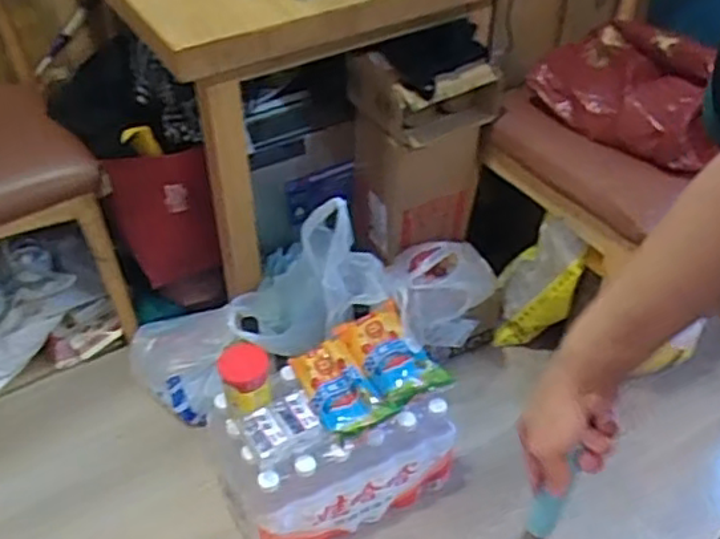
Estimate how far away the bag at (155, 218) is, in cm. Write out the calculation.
Edge pixels: (161, 155), (190, 310)
Actual size ~ 32.1 cm
Apparent size = sqrt((190 - 161)**2 + (310 - 155)**2) = 158 px
Focal length ~ 750 px
Depth = focal length * actual size / apparent size = 750 * 32.1 / 158 = 152.4 cm
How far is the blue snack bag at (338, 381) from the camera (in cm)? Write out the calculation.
Edge pixels: (316, 347), (363, 429)
Actual size ~ 15.5 cm
Apparent size = sqrt((363 - 316)**2 + (429 - 347)**2) = 95 px
Depth = focal length * actual size / apparent size = 750 * 15.5 / 95 = 122.4 cm
